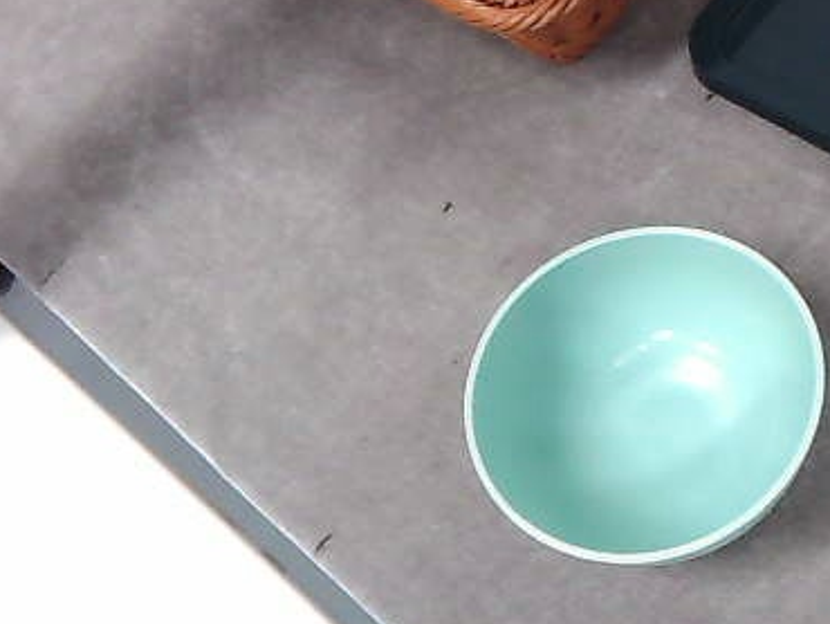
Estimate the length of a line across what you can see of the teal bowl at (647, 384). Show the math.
Physical size ≈ 11.8 cm
Opposite edges: (465, 396), (822, 396)
Apparent size = 822 - 465 = 357 px
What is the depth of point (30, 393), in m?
0.479
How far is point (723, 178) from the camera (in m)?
0.413
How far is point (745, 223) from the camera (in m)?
0.403
